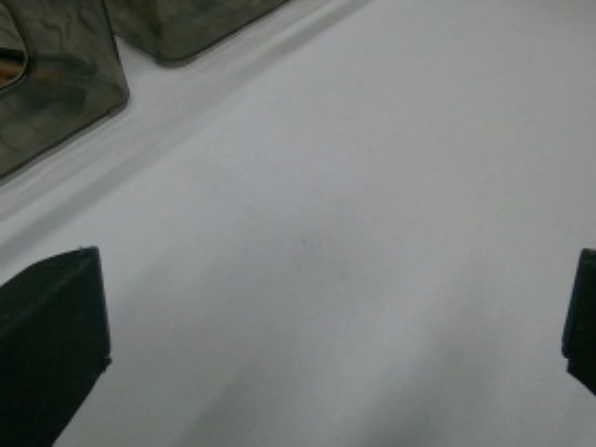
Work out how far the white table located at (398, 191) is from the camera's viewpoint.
17.2cm or so.
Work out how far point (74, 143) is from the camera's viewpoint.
18.1cm or so.
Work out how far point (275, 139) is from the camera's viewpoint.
18.6cm or so.
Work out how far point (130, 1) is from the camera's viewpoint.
19.5cm or so.
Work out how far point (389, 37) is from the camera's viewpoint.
23.4cm or so.
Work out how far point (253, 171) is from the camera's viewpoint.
17.5cm or so.
